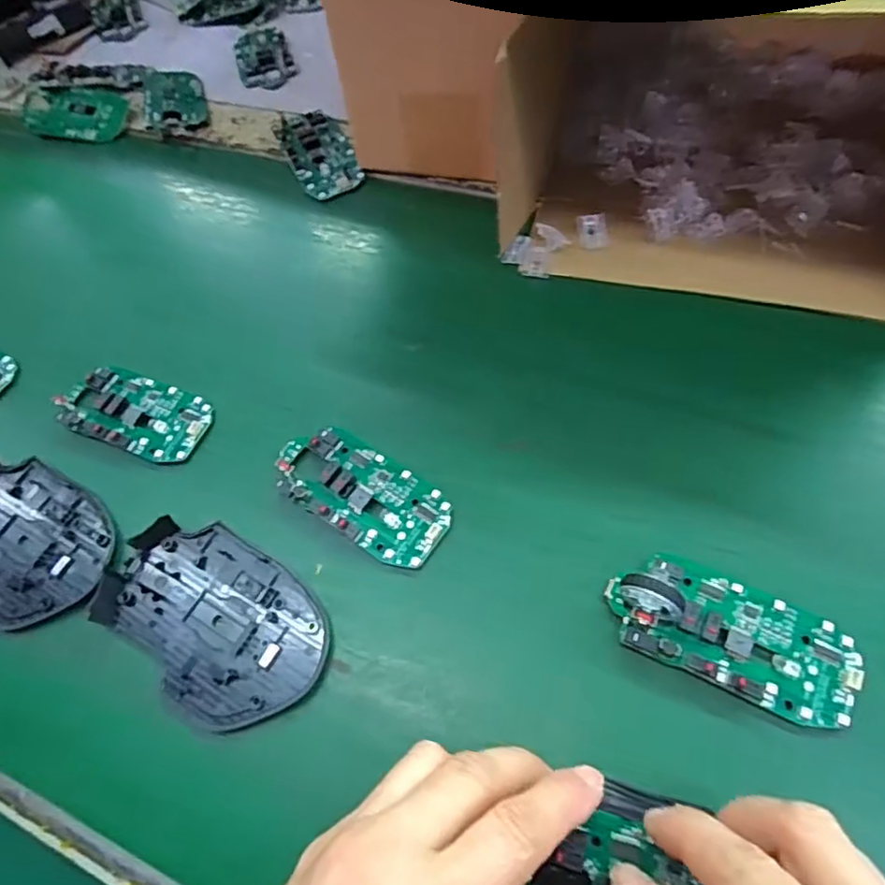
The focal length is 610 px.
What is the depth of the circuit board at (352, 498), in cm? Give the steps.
Endpoints: (285, 444), (437, 546)
Actual span ≈ 9.4 cm
Apparent span = sqrt((437 - 285)^2 + (546 - 444)^2) = 183 px
Distance from the camera = focal length * actual span / apparent span = 610 * 9.4 / 183 = 31.3 cm
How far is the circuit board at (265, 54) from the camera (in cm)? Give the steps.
Endpoints: (235, 58), (293, 58)
Actual span ≈ 5.0 cm
Apparent span = 293 - 235 = 58 px
Distance from the camera = focal length * actual span / apparent span = 610 * 5.0 / 58 = 52.6 cm
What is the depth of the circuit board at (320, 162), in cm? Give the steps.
Endpoints: (293, 113), (328, 201)
Actual span ≈ 6.9 cm
Apparent span = sqrt((328 - 293)^2 + (201 - 113)^2) = 95 px
Distance from the camera = focal length * actual span / apparent span = 610 * 6.9 / 95 = 44.3 cm
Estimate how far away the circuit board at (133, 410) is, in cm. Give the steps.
Endpoints: (54, 398), (194, 452)
Actual span ≈ 8.7 cm
Apparent span = sqrt((194 - 54)^2 + (452 - 398)^2) = 150 px
Distance from the camera = focal length * actual span / apparent span = 610 * 8.7 / 150 = 35.4 cm
